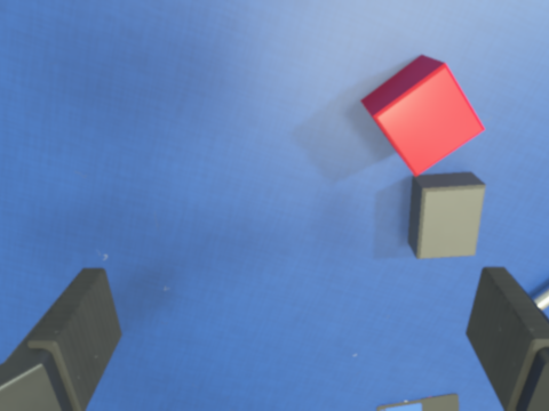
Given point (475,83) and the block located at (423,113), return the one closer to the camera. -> block located at (423,113)
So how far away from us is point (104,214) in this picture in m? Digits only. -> 0.215
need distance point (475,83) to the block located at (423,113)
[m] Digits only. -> 0.046
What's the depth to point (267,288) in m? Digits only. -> 0.234
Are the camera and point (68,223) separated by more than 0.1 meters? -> Yep.
